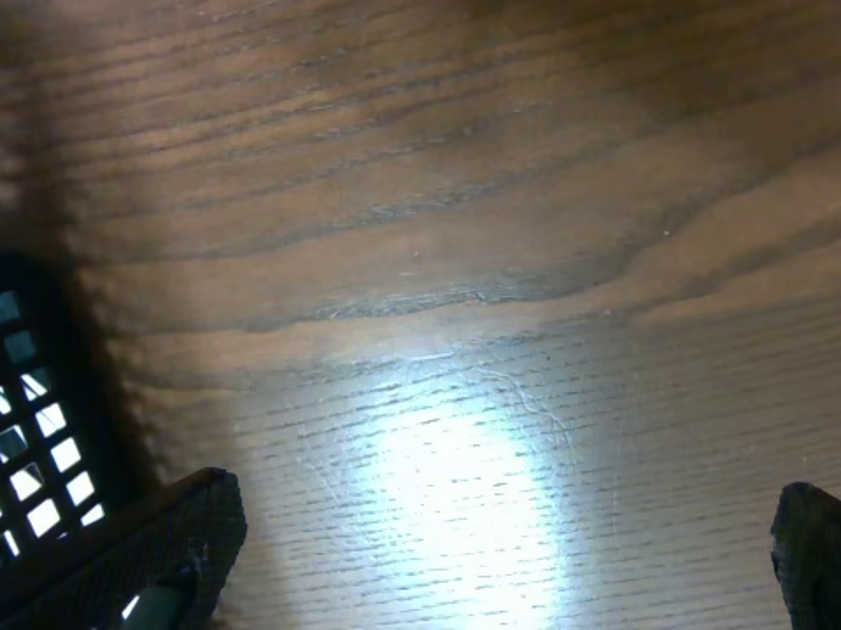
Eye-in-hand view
How far forward along the gripper's axis does the black basket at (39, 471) sit relative to the gripper's fingertips? No need to be exact. Reply in plain English. Around 6cm to go.
Say whether the arm needs to shift left or right to align with the black basket. Reply in plain English. For the black basket, it's left.
